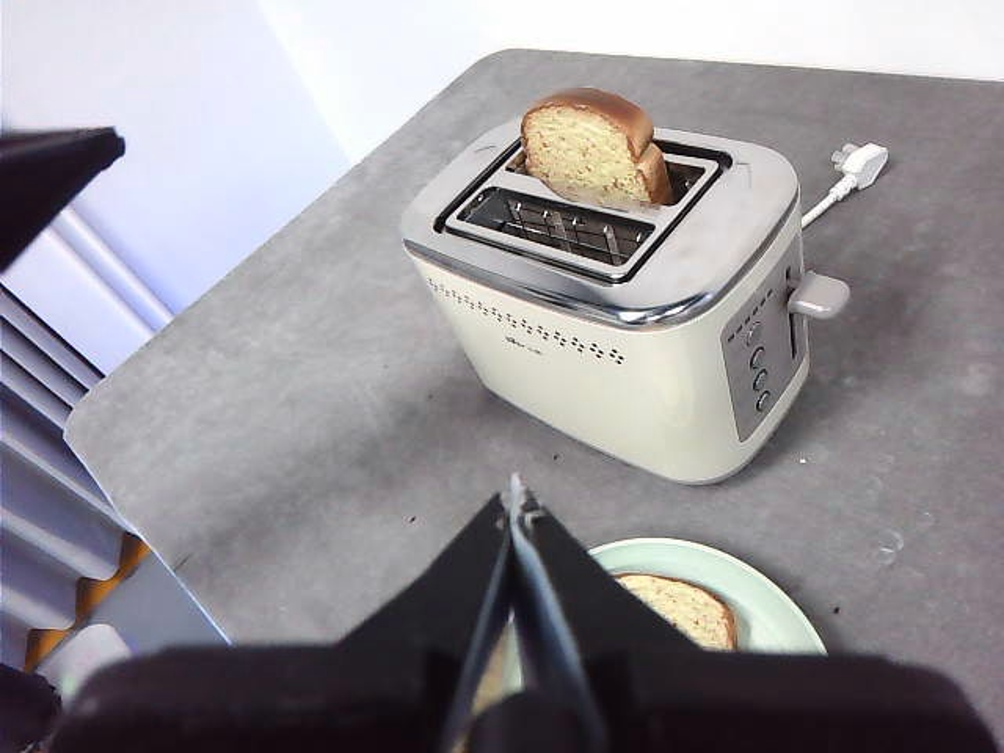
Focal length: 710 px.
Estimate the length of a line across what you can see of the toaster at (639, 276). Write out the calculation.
Physical span: about 28.4 cm
Edge pixels: (439, 173), (808, 364)
Span in pixels = sqrt((808 - 439)^2 + (364 - 173)^2) = 416 px
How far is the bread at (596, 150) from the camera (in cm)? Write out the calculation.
Physical span: about 6.5 cm
Edge pixels: (596, 90), (596, 201)
Span in pixels = 201 - 90 = 111 px
Depth = focal length * physical span / span in pixels = 710 * 6.5 / 111 = 41.6 cm
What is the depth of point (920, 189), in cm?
59.8
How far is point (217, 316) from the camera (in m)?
0.82
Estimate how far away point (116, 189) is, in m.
1.23
